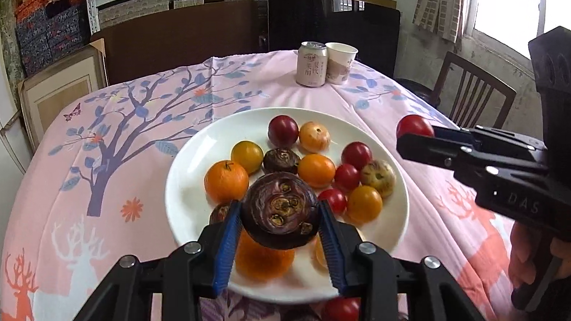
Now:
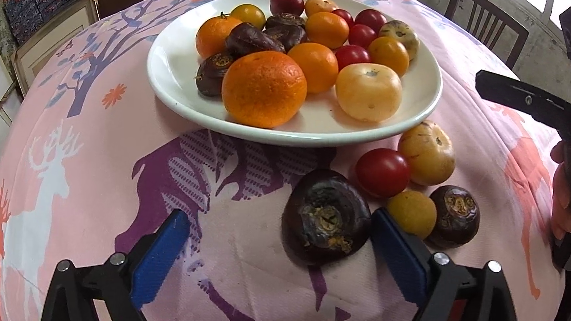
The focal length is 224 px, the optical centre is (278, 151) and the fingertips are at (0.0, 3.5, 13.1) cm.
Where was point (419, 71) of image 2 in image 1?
[392, 207]
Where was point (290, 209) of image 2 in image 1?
out of view
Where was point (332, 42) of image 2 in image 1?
[319, 184]
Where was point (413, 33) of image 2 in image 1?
[390, 174]
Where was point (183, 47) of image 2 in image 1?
[193, 179]
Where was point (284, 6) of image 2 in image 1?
[280, 135]
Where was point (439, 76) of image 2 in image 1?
[407, 212]
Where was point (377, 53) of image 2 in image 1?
[354, 205]
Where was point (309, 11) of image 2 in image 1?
[303, 141]
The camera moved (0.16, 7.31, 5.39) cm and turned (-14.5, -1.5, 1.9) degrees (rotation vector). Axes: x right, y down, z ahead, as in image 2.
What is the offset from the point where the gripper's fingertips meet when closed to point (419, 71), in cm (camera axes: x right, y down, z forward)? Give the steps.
Same point in image 1: (392, 207)
Lens distortion: too large to triangulate
Depth ≈ 16.0 cm
Right of the camera ≈ 12.4 cm
Down from the camera ≈ -7.0 cm
Offset = (right, down, depth) − fingertips = (12.4, -7.0, 16.0) − (0.0, 3.5, 13.1) = (12.4, -10.5, 2.9) cm
Between the fingers? no
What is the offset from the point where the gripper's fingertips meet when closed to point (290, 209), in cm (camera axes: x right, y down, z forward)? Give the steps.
Same point in image 1: out of view, so can't triangulate
Depth ≈ 10.0 cm
Right of the camera = (x − centre x) × depth ÷ focal length = (290 − 278) × 10.0 ÷ 224 = 0.5 cm
Down from the camera = (y − centre y) × depth ÷ focal length = (209 − 151) × 10.0 ÷ 224 = 2.6 cm
Offset = (right, down, depth) − fingertips = (0.5, 2.6, 10.0) − (0.0, 3.5, 13.1) = (0.5, -0.9, -3.1) cm
Between the fingers? maybe
